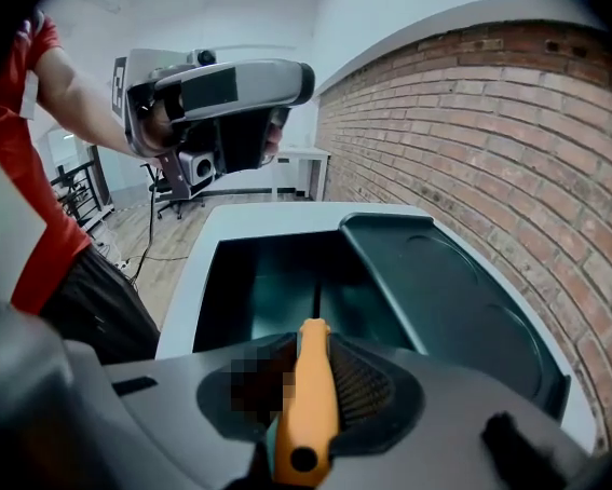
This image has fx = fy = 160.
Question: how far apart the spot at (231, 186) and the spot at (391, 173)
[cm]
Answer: 242.9 centimetres

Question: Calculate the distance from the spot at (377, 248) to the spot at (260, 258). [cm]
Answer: 12.0 centimetres

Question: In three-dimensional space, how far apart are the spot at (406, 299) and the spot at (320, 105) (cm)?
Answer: 250.2 centimetres

